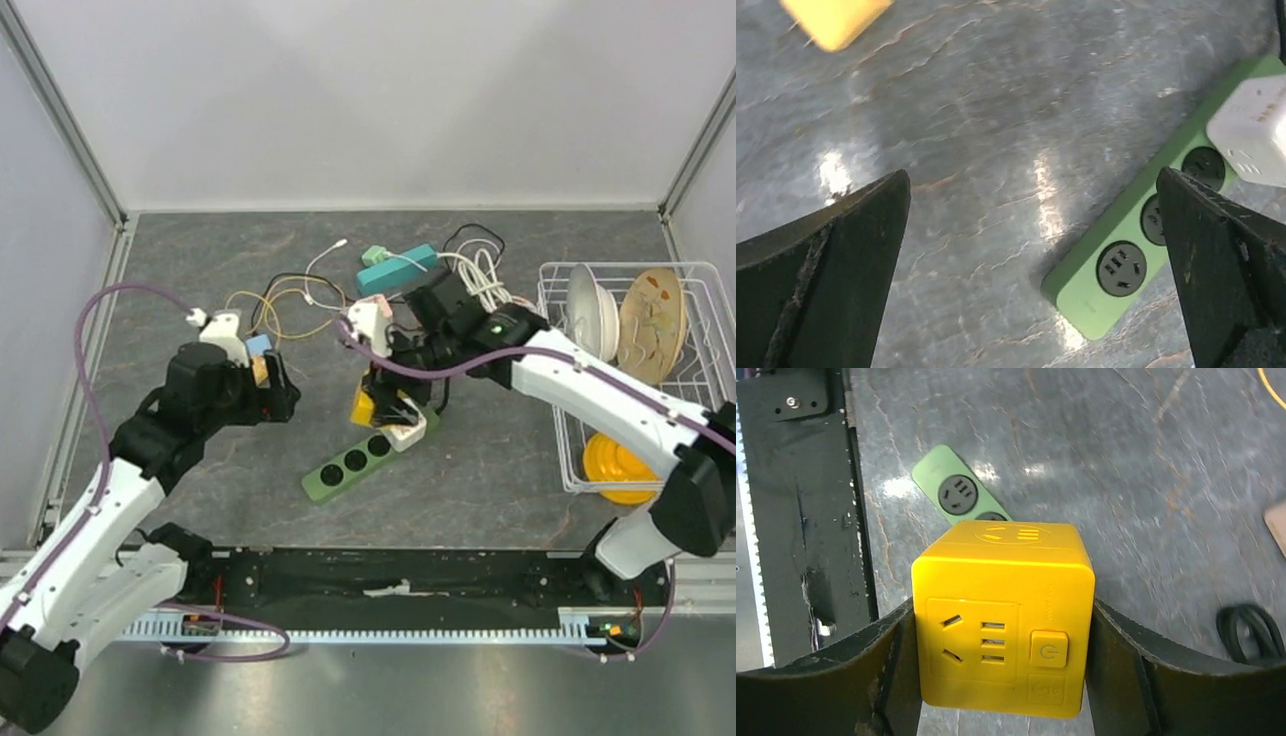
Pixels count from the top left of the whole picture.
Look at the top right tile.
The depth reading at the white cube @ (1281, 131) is 25.1 cm.
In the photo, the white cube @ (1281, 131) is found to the right of the gripper.
